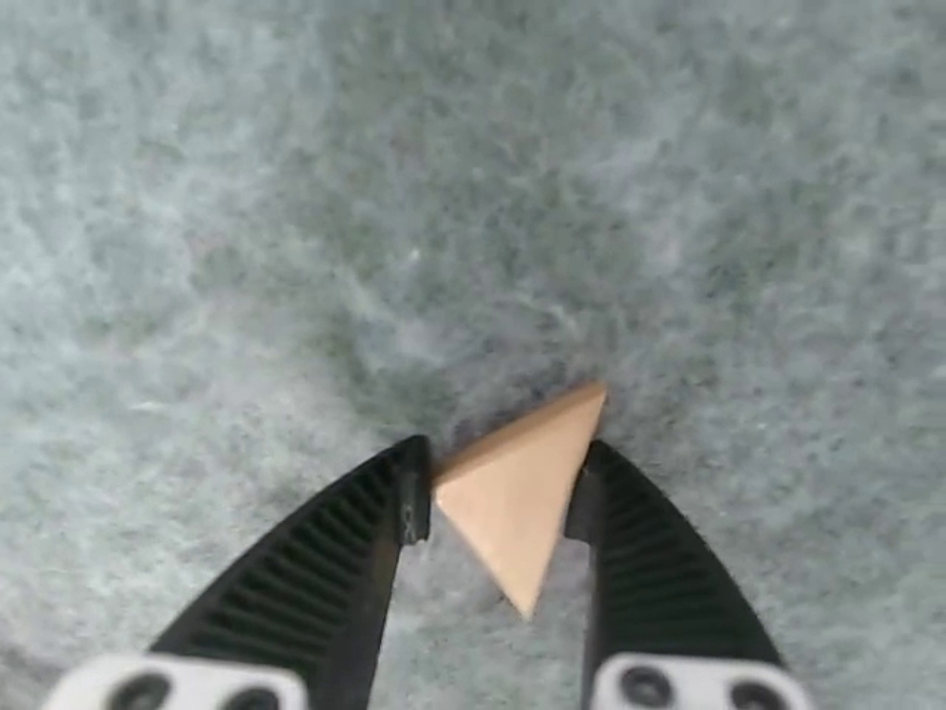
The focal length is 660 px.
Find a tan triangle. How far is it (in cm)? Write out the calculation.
Position in the image: (518, 503)
Edges: (445, 462), (568, 503)
Span in pixels = sqrt((568 - 445)^2 + (503 - 462)^2) = 130 px
Actual span ≈ 2.2 cm
Depth = focal length * actual span / span in pixels = 660 * 2.2 / 130 = 11.2 cm
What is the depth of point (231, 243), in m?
0.106
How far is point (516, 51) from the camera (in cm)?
9.3
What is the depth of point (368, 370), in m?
0.113
